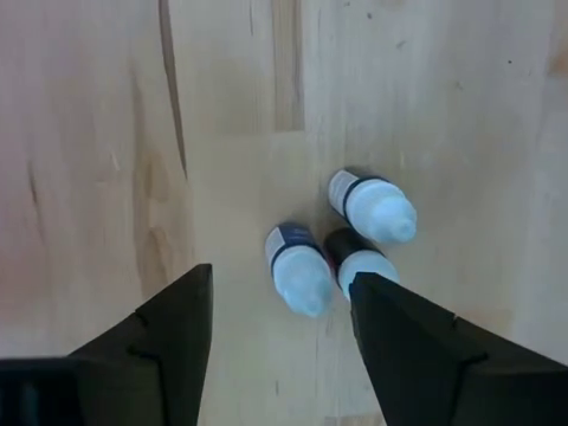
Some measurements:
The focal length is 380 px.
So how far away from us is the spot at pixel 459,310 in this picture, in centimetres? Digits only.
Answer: 16.7
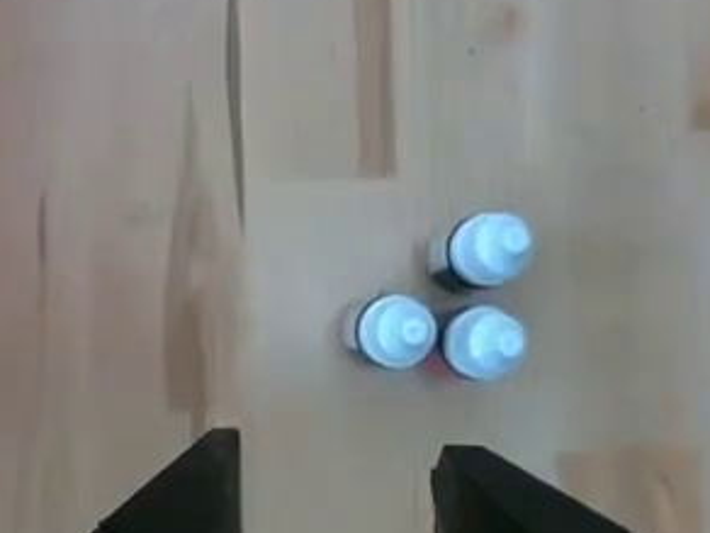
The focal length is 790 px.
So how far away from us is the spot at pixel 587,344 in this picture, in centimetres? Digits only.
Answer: 23.3
